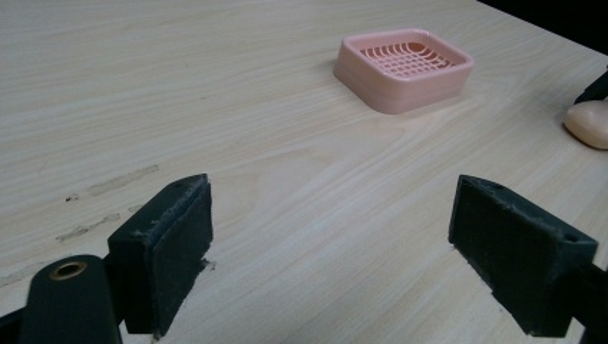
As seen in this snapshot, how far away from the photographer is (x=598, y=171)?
268 mm

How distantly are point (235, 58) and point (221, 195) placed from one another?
6.63 inches

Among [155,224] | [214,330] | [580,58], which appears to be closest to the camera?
[155,224]

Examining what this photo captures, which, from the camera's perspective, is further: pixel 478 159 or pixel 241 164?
pixel 478 159

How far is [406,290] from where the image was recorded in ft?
0.553

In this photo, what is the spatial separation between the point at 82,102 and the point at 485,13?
592 mm

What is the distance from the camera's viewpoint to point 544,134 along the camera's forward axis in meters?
0.296

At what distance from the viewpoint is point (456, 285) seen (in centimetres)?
17.5

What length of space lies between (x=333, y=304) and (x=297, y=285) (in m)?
0.020

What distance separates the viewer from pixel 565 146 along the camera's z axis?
0.940 feet

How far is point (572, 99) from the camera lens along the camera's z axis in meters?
0.355

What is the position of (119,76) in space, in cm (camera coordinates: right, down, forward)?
(-15.2, -7.9, 25.5)

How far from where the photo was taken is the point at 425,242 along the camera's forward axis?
19.1 centimetres

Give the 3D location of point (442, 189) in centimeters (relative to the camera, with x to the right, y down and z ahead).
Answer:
(10.0, 1.3, 22.4)

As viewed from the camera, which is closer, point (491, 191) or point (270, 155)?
point (491, 191)

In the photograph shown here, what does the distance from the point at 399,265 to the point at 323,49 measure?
25.2cm

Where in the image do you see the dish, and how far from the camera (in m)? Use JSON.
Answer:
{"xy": [403, 68], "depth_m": 0.303}

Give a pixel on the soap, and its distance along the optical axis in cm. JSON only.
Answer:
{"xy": [590, 123], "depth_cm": 28.7}

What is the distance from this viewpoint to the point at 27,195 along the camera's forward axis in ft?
0.562
